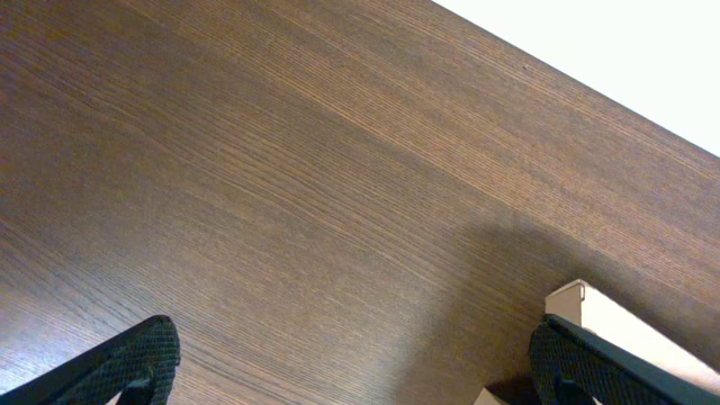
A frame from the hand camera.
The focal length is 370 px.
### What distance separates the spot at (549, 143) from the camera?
14.7 inches

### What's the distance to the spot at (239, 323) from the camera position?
13.4 inches

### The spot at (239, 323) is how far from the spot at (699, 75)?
21.2 inches

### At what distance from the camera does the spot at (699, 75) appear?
15.2 inches

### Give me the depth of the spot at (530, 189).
14.6 inches

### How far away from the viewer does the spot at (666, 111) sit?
15.1 inches

